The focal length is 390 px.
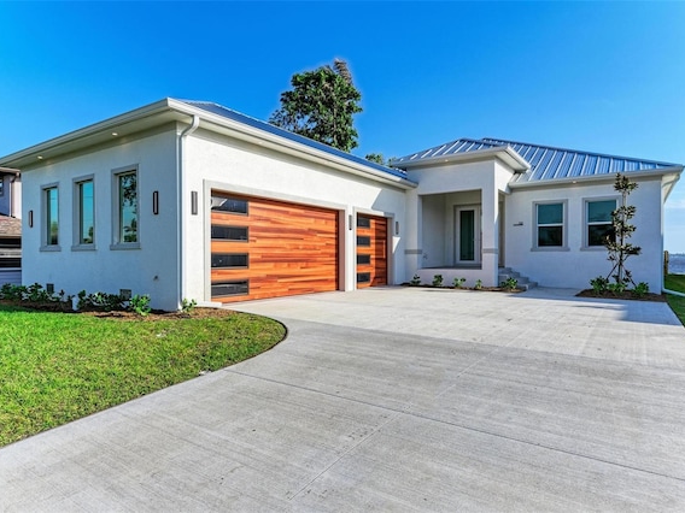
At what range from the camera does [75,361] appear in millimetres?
4299

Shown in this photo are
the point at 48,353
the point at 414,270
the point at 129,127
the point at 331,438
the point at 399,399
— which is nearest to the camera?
the point at 331,438

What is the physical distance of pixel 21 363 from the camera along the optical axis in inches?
166

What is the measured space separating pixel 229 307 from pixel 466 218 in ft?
36.1

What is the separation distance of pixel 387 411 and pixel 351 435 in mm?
490

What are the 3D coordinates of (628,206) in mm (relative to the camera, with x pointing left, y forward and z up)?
(-9029, 12229, 1579)

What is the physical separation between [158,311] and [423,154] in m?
11.4

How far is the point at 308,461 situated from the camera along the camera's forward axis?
2401 mm

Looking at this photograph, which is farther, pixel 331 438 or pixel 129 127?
pixel 129 127

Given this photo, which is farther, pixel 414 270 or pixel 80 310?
pixel 414 270

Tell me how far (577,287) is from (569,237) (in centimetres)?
168

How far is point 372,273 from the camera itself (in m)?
13.2

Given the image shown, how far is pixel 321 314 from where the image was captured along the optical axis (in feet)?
23.9

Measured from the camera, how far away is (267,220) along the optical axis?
9506 millimetres

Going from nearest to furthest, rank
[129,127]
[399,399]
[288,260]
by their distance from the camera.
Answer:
[399,399] < [129,127] < [288,260]

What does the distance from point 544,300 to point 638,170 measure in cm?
614

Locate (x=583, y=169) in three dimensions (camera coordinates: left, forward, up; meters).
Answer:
(-8.34, 13.46, 3.03)

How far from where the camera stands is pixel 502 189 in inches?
521

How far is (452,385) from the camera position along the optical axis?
365 centimetres

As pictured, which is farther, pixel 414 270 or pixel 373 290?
pixel 414 270

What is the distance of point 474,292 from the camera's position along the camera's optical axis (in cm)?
1185

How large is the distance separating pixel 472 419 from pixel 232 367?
8.35ft

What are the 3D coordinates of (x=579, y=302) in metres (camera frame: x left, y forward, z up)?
(-5.60, 9.18, -1.10)
